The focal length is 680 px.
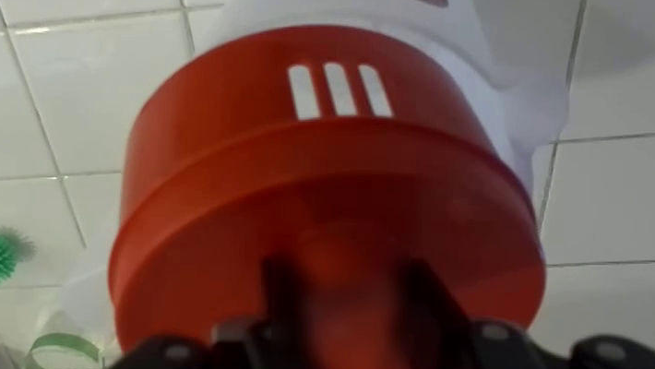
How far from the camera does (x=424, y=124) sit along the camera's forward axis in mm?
158

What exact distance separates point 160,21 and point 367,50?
25.8cm

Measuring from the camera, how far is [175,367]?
0.110m

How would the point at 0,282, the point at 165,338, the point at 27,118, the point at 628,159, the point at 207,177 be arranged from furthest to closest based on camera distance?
the point at 0,282, the point at 628,159, the point at 27,118, the point at 207,177, the point at 165,338

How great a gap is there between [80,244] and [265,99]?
0.395m

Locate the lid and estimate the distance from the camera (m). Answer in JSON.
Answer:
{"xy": [205, 160], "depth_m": 0.150}

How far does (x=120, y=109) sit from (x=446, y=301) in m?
0.341

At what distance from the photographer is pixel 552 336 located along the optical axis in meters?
0.575

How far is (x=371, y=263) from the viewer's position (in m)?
0.150

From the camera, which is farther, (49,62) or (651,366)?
(49,62)

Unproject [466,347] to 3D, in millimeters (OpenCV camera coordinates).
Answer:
(25, 30, 128)

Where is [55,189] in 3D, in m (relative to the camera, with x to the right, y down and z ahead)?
(-0.198, 0.003, 0.474)

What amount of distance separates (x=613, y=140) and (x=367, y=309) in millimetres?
358

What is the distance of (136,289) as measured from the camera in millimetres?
154

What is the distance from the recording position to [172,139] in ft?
0.531

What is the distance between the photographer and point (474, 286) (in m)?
0.175

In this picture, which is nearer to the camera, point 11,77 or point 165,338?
point 165,338

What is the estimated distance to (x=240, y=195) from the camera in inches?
5.65
